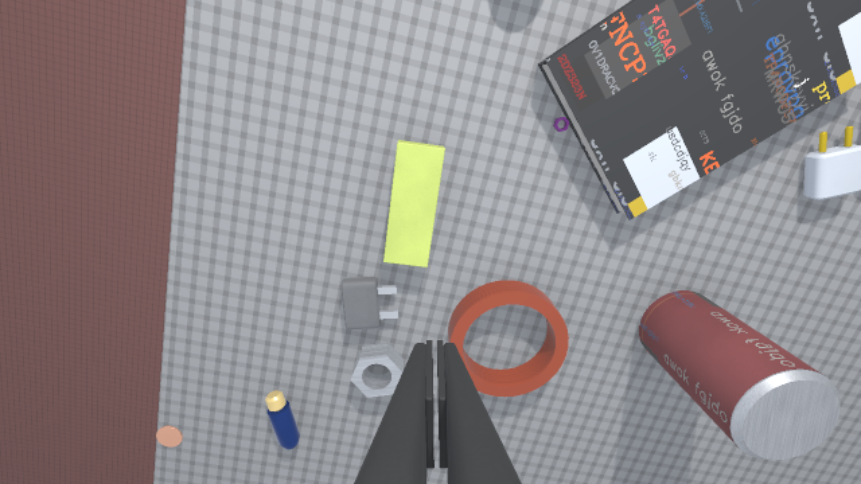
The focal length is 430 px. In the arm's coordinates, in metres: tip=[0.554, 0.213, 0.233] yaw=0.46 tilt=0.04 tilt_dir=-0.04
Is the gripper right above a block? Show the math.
Block: at (413, 203)
Going straight down, the gripper lands at: (422, 196)
Gap right in the image: about -0.006 m
Gap up in the image: about -0.006 m
Image right, in the arm's axes = (cos(yaw), sin(yaw)) = (cos(0.46), sin(0.46)) = (0.896, 0.444)
Image up, in the arm's axes = (-sin(yaw), cos(yaw)) = (-0.444, 0.896)
Move = gap right * image right + gap up * image up = -0.006 * (0.896, 0.444) + (-0.006) * (-0.444, 0.896) = (-0.003, -0.008) m
Target = tip + move = (0.554, 0.213) + (-0.003, -0.008) = (0.551, 0.205) m
Distance to move = sqrt((-0.003)^2 + (-0.008)^2) = 0.009 m
Lined up (within 0.02 m)? 0.009 < 0.02, so yes
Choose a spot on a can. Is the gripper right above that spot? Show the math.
Can: at (740, 377)
Going straight down, the gripper lands at: (422, 196)
Gap right in the image: about 0.191 m
Gap up in the image: about -0.100 m
Image right, in the arm's axes = (cos(yaw), sin(yaw)) = (cos(0.46), sin(0.46)) = (0.896, 0.444)
Image up, in the arm's axes = (-sin(yaw), cos(yaw)) = (-0.444, 0.896)
Move = gap right * image right + gap up * image up = 0.191 * (0.896, 0.444) + (-0.100) * (-0.444, 0.896) = (0.216, -0.005) m
Target = tip + move = (0.554, 0.213) + (0.216, -0.005) = (0.770, 0.208) m
Distance to move = sqrt(0.216^2 + (-0.005)^2) = 0.216 m
Lined up (within 0.02 m)? 0.216 >= 0.02, so no
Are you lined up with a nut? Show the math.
Nut: at (565, 124)
Going straight down, the gripper lands at: (422, 196)
Gap right in the image: about 0.107 m
Gap up in the image: about 0.047 m
Image right, in the arm's axes = (cos(yaw), sin(yaw)) = (cos(0.46), sin(0.46)) = (0.896, 0.444)
Image up, in the arm's axes = (-sin(yaw), cos(yaw)) = (-0.444, 0.896)
Move = gap right * image right + gap up * image up = 0.107 * (0.896, 0.444) + 0.047 * (-0.444, 0.896) = (0.075, 0.090) m
Target = tip + move = (0.554, 0.213) + (0.075, 0.090) = (0.629, 0.303) m
Distance to move = sqrt(0.075^2 + 0.090^2) = 0.117 m
Lined up (within 0.02 m)? 0.117 >= 0.02, so no
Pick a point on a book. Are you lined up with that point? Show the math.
Book: at (697, 85)
Going straight down, the gripper lands at: (422, 196)
Gap right in the image: about 0.191 m
Gap up in the image: about 0.072 m
Image right, in the arm's axes = (cos(yaw), sin(yaw)) = (cos(0.46), sin(0.46)) = (0.896, 0.444)
Image up, in the arm's axes = (-sin(yaw), cos(yaw)) = (-0.444, 0.896)
Move = gap right * image right + gap up * image up = 0.191 * (0.896, 0.444) + 0.072 * (-0.444, 0.896) = (0.139, 0.149) m
Target = tip + move = (0.554, 0.213) + (0.139, 0.149) = (0.693, 0.362) m
Distance to move = sqrt(0.139^2 + 0.149^2) = 0.204 m
Lined up (within 0.02 m)? 0.204 >= 0.02, so no
